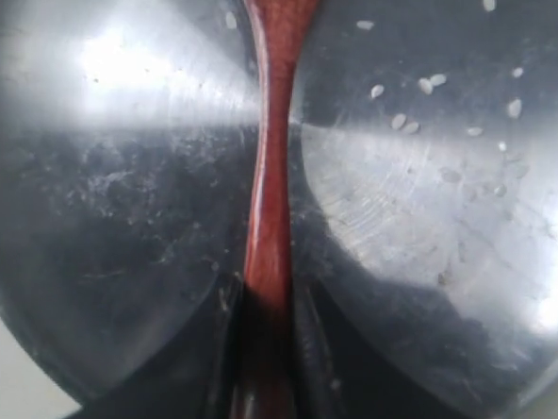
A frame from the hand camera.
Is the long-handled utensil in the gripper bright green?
No, the utensil is reddish-brown.
What's the distance to the plate at <112, 213> from the camera position? Report lengths in centimeters. No need to be exact.
Roughly 14 centimeters from the viewpoint.
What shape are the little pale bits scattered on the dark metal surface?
They are small ovals, like seeds.
Which object, pixel <212, 45> or the spoon at <270, 165>, has more distance to the camera?
Pixel <212, 45> is the more distant one.
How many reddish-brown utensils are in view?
Just one.
